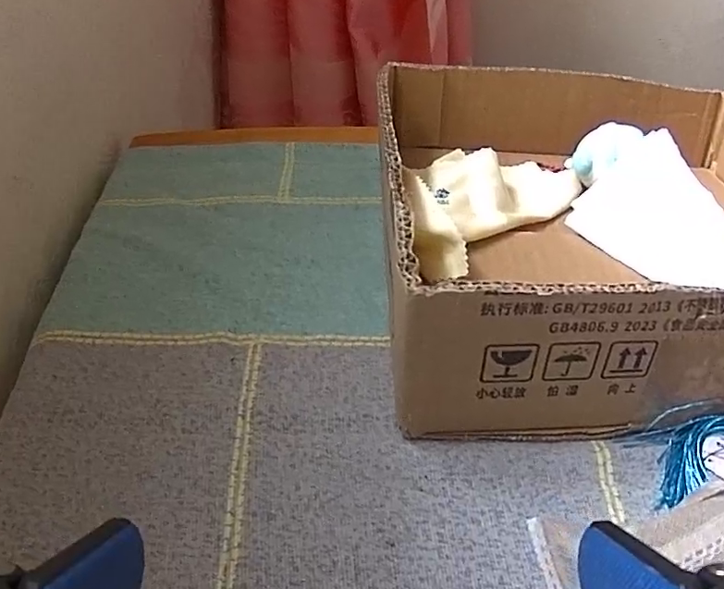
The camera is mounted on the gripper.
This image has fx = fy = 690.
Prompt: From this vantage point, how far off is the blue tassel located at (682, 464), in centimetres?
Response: 25.8

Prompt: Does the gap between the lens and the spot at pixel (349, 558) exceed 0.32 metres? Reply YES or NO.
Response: NO

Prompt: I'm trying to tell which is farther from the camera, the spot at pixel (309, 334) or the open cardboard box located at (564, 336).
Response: spot at pixel (309, 334)

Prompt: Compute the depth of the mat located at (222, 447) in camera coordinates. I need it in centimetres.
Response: 26.8

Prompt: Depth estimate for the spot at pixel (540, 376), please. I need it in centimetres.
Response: 25.0

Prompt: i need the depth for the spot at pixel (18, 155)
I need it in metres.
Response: 0.322

